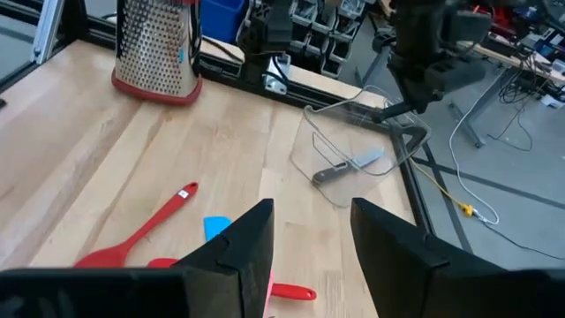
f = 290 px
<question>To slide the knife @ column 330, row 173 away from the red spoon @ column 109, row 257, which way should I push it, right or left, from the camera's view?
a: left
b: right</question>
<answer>b</answer>
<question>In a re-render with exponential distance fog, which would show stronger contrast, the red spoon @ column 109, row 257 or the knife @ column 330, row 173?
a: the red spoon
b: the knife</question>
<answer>a</answer>
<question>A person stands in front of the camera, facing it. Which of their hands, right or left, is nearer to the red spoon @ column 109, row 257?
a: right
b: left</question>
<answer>a</answer>
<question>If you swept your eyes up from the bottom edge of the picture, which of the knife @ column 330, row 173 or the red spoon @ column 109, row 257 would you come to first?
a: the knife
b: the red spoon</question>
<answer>b</answer>
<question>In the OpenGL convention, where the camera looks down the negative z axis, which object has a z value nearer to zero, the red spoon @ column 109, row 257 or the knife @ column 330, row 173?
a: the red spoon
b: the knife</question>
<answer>a</answer>
